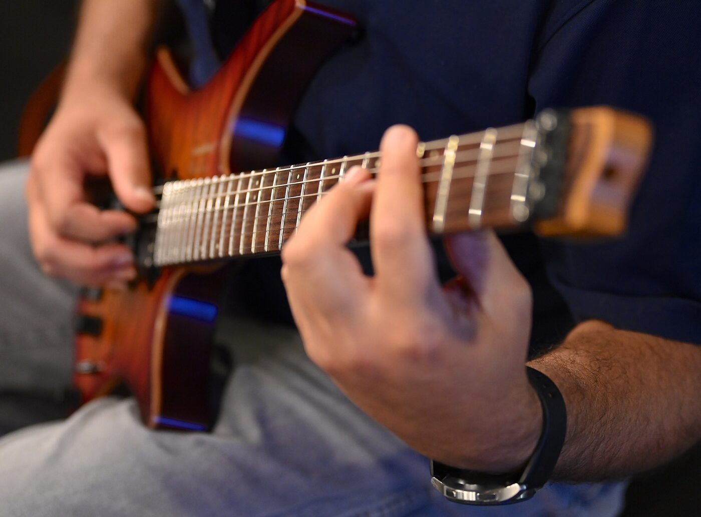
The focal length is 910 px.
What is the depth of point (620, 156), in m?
0.409
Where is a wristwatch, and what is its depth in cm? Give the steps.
Position in the image: (520, 478)
Edge pixels: (459, 502), (566, 410)
Apparent size = √((566 − 459)² + (502 − 410)²) = 141 px
Actual size ≈ 8.4 cm
Depth = focal length × actual size / apparent size = 910 × 8.4 / 141 = 54.2 cm
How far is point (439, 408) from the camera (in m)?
0.494
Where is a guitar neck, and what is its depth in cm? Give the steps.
Position in the image: (449, 188)
Edge pixels: (158, 223), (642, 160)
Apparent size = √((642 − 158)² + (223 − 160)²) = 488 px
Actual size ≈ 24.3 cm
Depth = focal length × actual size / apparent size = 910 × 24.3 / 488 = 45.3 cm
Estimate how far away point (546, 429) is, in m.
0.530
